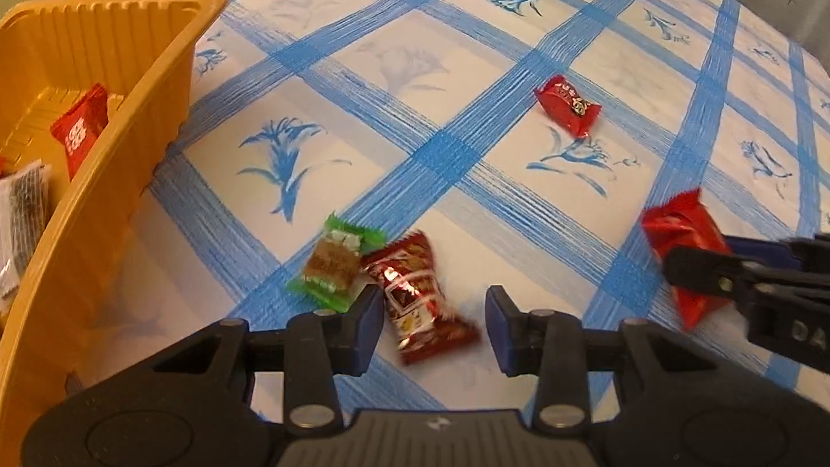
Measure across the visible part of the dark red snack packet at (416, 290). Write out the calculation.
Actual size ≈ 4.8 cm
Opposite edges: (396, 241), (443, 351)
Size in pixels = √((443 - 396)² + (351 - 241)²) = 120 px
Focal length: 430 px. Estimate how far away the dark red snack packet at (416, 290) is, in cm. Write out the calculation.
Distance from the camera = focal length × actual size / size in pixels = 430 × 4.8 / 120 = 17.2 cm
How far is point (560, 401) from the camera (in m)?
0.064
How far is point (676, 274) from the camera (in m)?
0.166
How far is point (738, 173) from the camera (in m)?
0.245
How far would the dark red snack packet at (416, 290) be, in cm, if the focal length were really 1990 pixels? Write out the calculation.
Distance from the camera = focal length × actual size / size in pixels = 1990 × 4.8 / 120 = 79.6 cm
